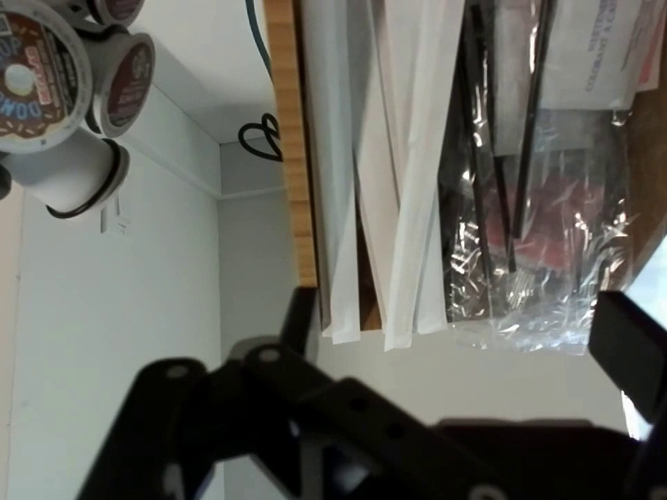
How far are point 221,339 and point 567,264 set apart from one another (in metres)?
0.749

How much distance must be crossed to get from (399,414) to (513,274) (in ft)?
0.570

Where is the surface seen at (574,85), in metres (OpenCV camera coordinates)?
(0.097, -0.066, 0.200)

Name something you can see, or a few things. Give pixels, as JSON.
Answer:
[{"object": "clear plastic bag", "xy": [550, 278]}]

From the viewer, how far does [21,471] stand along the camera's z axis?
0.498m

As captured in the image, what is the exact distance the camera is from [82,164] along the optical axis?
255mm

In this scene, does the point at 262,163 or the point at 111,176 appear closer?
the point at 111,176

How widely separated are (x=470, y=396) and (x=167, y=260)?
0.513 m

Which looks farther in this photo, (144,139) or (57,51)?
(144,139)

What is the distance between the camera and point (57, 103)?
189 millimetres

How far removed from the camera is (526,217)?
0.756ft

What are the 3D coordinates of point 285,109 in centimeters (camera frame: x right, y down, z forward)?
(-1.5, -4.5, 16.4)

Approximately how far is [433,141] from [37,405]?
20.01 inches

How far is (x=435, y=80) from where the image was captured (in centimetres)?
18.6

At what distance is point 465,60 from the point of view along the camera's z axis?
0.671 ft

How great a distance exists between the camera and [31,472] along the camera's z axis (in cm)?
50.8

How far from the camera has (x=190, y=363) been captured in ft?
0.362

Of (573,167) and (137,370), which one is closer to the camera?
(573,167)
